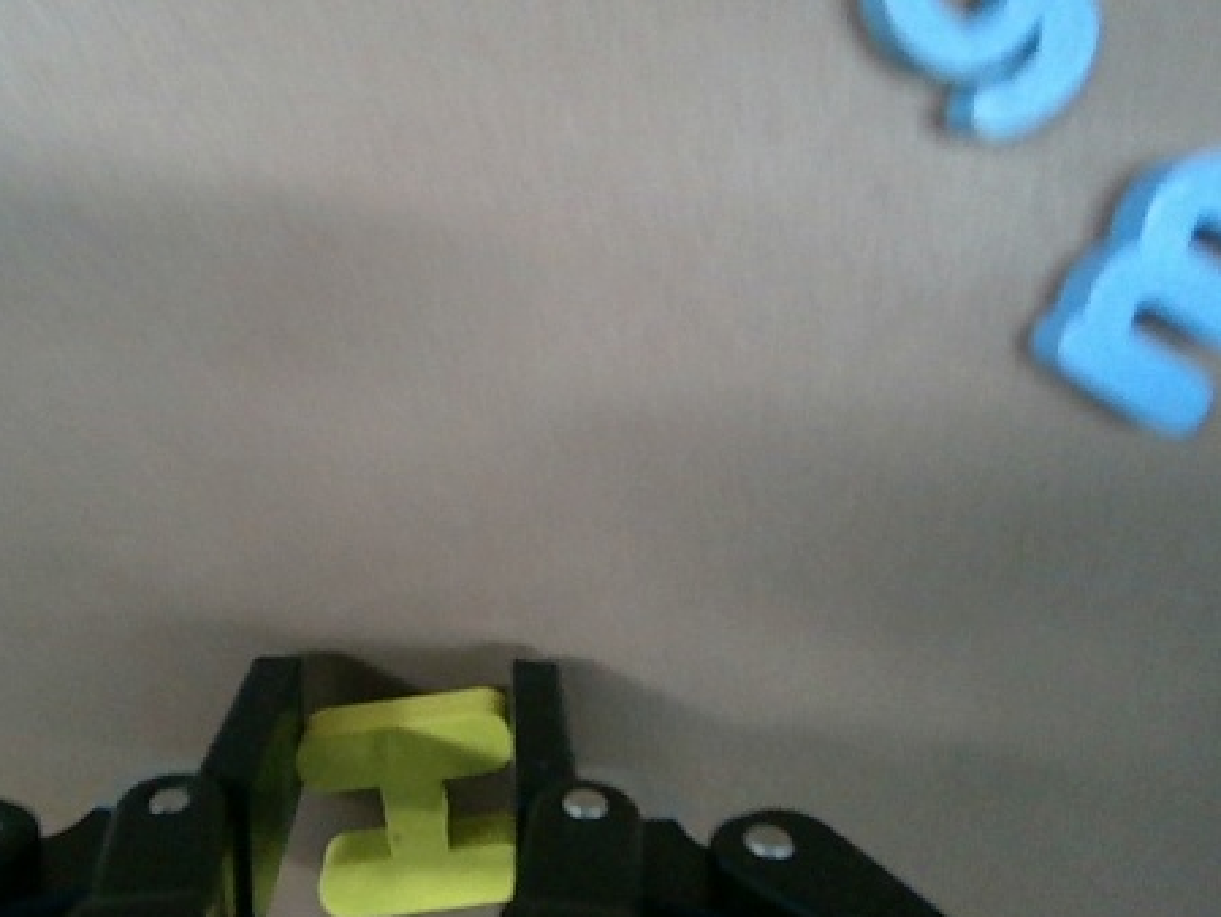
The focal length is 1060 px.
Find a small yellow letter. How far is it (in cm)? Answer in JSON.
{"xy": [411, 796], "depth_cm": 14.9}
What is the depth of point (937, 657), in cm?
15.8
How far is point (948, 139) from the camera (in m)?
0.149
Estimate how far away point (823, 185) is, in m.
0.150
